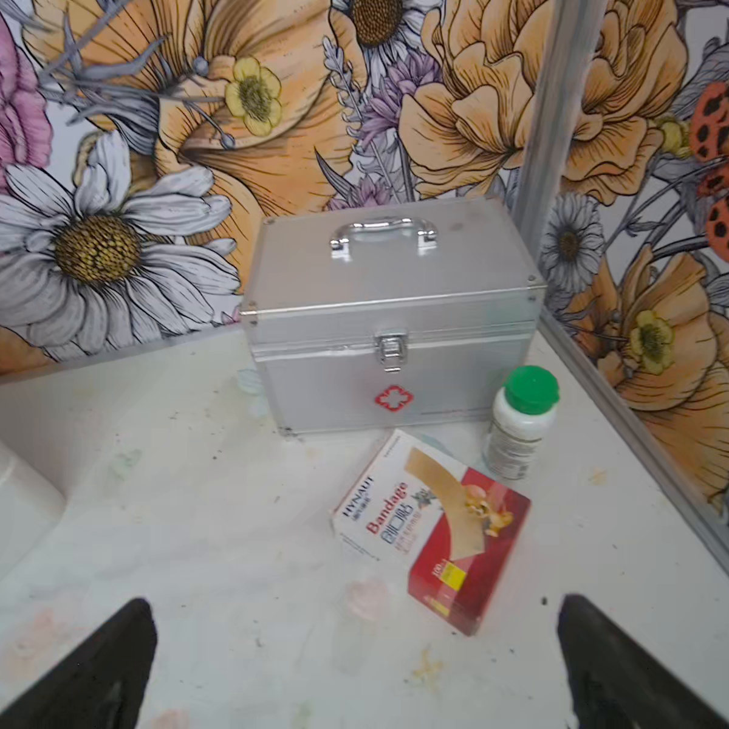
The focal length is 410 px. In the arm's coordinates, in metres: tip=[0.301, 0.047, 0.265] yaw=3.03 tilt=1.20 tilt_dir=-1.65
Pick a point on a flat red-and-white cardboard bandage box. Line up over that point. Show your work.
Flat red-and-white cardboard bandage box: pixel (435, 530)
Going straight down, the gripper lands at: (392, 721)
Gap right in the image ≈ 0.042 m
Gap up in the image ≈ 0.110 m
Image right, in the arm's axes = (cos(yaw), sin(yaw)) = (cos(3.03), sin(3.03)) = (-0.994, 0.111)
Image up, in the arm's axes = (-sin(yaw), cos(yaw)) = (-0.111, -0.994)
Move = gap right × image right + gap up × image up = 0.042 × (-0.994, 0.111) + 0.110 × (-0.111, -0.994) = (-0.054, -0.105) m
Goal = tip + move = (0.301, 0.047) + (-0.054, -0.105) = (0.247, -0.058) m
Distance to move = √((-0.054)² + (-0.105)²) = 0.118 m
Lined up before moving (within 0.02 m)? 0.118 ≥ 0.02, so no
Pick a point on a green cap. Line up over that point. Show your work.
Green cap: pixel (533, 388)
Going straight down, the gripper lands at: (392, 721)
Gap right in the image ≈ 0.128 m
Gap up in the image ≈ 0.190 m
Image right, in the arm's axes = (cos(yaw), sin(yaw)) = (cos(3.03), sin(3.03)) = (-0.994, 0.111)
Image up, in the arm's axes = (-sin(yaw), cos(yaw)) = (-0.111, -0.994)
Move = gap right × image right + gap up × image up = 0.128 × (-0.994, 0.111) + 0.190 × (-0.111, -0.994) = (-0.148, -0.175) m
Goal = tip + move = (0.301, 0.047) + (-0.148, -0.175) = (0.153, -0.128) m
Distance to move = √((-0.148)² + (-0.175)²) = 0.229 m
Lined up before moving (within 0.02 m)? 0.229 ≥ 0.02, so no
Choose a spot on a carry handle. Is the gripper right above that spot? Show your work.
Carry handle: pixel (386, 226)
Going straight down, the gripper lands at: (392, 721)
Gap right in the image ≈ 0.018 m
Gap up in the image ≈ 0.338 m
Image right, in the arm's axes = (cos(yaw), sin(yaw)) = (cos(3.03), sin(3.03)) = (-0.994, 0.111)
Image up, in the arm's axes = (-sin(yaw), cos(yaw)) = (-0.111, -0.994)
Move = gap right × image right + gap up × image up = 0.018 × (-0.994, 0.111) + 0.338 × (-0.111, -0.994) = (-0.055, -0.334) m
Goal = tip + move = (0.301, 0.047) + (-0.055, -0.334) = (0.246, -0.287) m
Distance to move = √((-0.055)² + (-0.334)²) = 0.338 m
Lined up (within 0.02 m)? 0.338 ≥ 0.02, so no
